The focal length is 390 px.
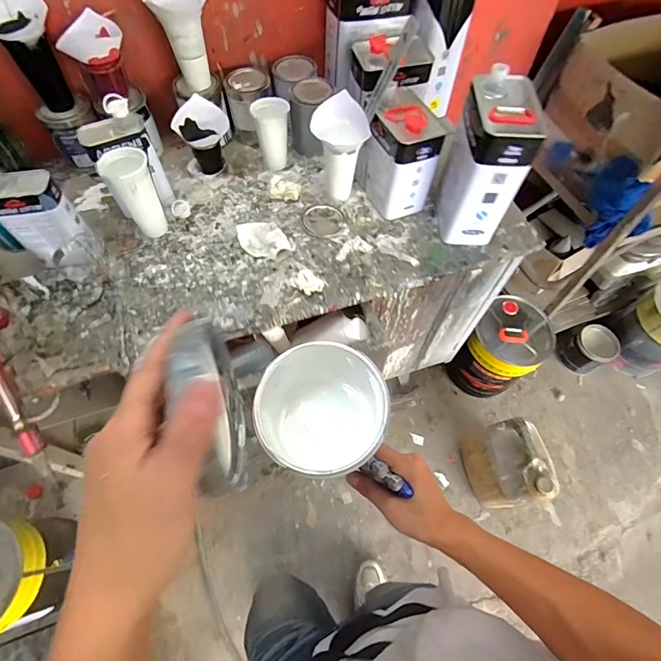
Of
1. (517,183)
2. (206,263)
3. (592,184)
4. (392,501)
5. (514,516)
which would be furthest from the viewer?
(514,516)

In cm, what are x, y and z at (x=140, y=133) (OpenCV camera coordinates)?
(-35.1, -36.2, 72.2)

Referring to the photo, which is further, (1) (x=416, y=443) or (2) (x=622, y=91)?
(1) (x=416, y=443)

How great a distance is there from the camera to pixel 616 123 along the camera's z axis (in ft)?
2.87

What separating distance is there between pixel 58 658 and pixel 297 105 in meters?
0.94

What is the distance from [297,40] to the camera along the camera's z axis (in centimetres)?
90.4

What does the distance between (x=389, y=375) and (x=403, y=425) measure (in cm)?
25.7

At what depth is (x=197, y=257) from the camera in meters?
0.79

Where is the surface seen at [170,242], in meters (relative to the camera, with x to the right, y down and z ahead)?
(-0.331, -0.183, 0.811)

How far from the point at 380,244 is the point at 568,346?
41.72 inches

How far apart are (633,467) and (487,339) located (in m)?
0.73

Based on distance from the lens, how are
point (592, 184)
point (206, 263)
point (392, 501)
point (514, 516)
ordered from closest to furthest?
point (392, 501) → point (206, 263) → point (592, 184) → point (514, 516)

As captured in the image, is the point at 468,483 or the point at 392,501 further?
the point at 468,483

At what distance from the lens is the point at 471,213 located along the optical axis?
747 millimetres

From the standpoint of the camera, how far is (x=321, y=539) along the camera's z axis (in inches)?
50.01

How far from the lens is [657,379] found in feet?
4.63

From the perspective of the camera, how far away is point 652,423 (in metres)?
1.41

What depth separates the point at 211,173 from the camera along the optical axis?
907mm

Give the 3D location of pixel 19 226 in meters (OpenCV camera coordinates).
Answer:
(-0.542, -0.181, 0.683)

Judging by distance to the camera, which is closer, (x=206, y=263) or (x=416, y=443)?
(x=206, y=263)

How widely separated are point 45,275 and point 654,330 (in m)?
1.72

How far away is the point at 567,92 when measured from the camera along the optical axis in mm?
950

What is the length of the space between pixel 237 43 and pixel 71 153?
43.6 cm
